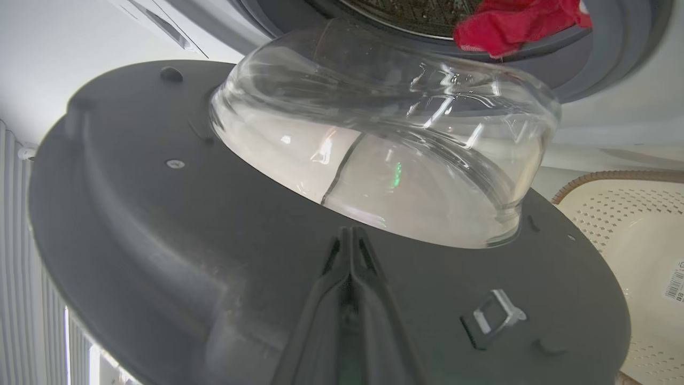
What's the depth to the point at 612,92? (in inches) Roughly 9.0 inches from the viewpoint.
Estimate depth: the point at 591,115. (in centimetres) Approximately 27.8 centimetres.
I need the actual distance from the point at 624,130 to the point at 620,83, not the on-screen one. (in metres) Somewhere around 0.093 metres.
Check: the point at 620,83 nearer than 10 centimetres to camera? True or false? false
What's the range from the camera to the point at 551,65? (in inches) Somewhere near 10.3 inches.
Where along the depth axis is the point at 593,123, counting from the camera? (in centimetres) Its depth is about 28.8 centimetres.
